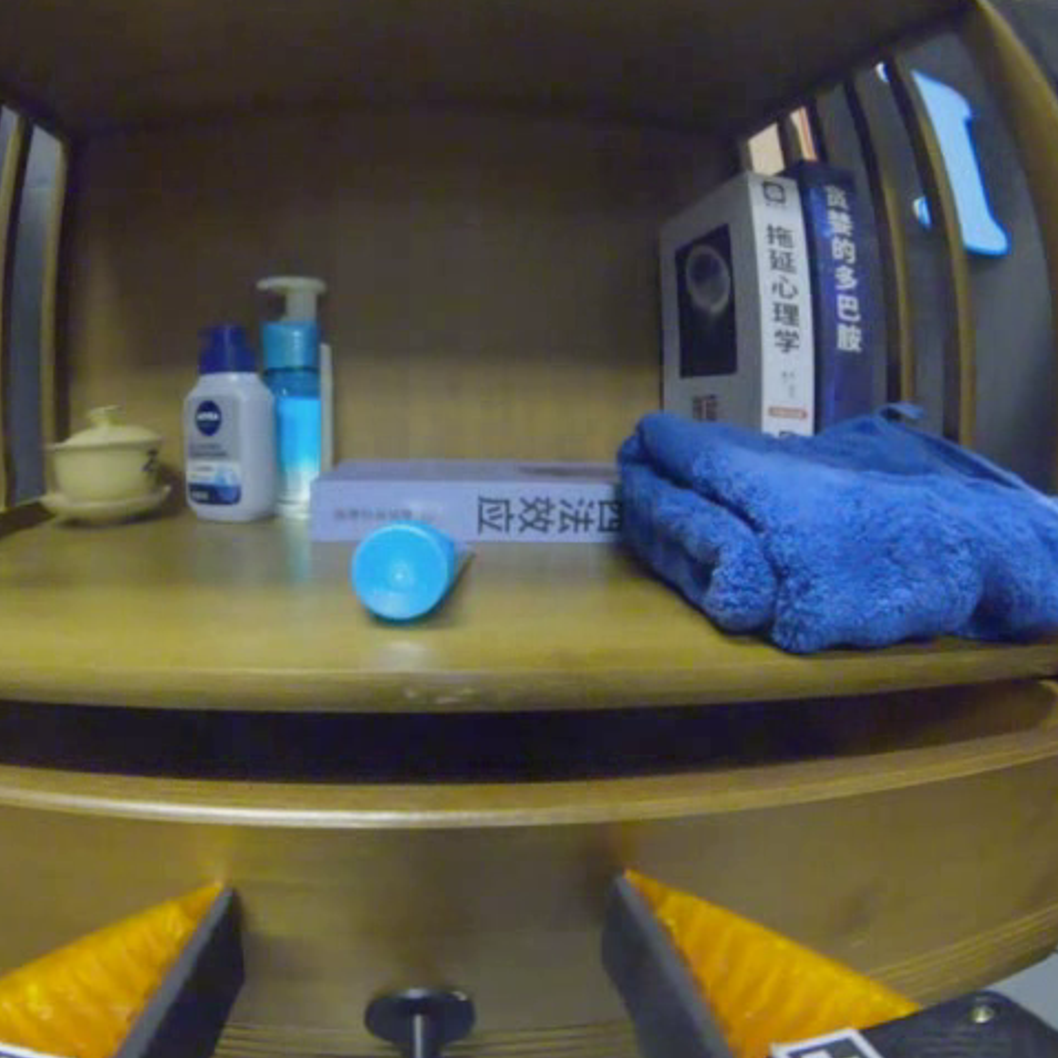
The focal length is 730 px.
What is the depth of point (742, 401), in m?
0.370
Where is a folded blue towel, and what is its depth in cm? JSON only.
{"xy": [864, 527], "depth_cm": 18.8}
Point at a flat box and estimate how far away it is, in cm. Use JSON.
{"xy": [470, 499], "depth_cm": 36.6}
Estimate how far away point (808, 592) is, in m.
0.190
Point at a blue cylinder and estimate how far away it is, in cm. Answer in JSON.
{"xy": [406, 569], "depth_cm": 22.6}
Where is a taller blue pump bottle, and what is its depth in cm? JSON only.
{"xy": [293, 388], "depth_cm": 43.1}
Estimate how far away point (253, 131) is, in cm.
42.3
